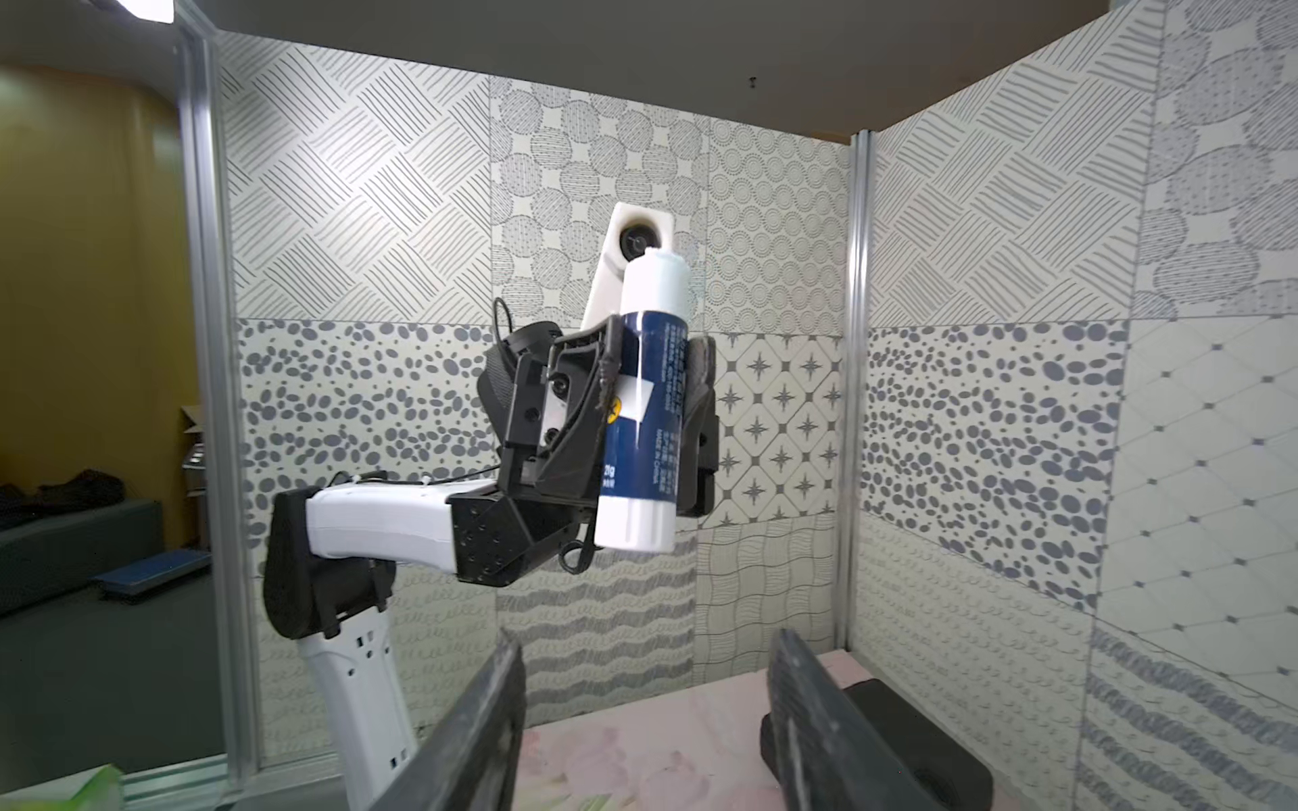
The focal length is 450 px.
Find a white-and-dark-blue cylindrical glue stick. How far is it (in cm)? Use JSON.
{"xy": [642, 434], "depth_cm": 14.0}
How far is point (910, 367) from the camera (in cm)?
79.7
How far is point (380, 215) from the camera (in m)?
0.632
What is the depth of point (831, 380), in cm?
90.3
